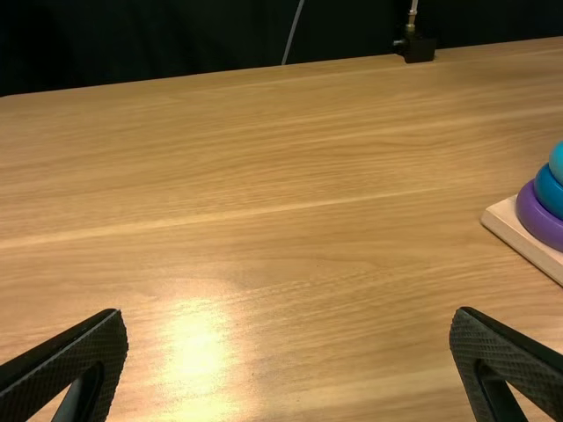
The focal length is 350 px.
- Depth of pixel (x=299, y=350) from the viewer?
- Estimated at 21.6 centimetres.
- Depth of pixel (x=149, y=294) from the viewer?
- Estimated at 25.4 centimetres.
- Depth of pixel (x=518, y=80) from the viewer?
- Estimated at 48.3 centimetres.
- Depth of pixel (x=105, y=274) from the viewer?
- Estimated at 27.0 centimetres.
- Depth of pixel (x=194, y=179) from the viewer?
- Estimated at 35.4 centimetres.
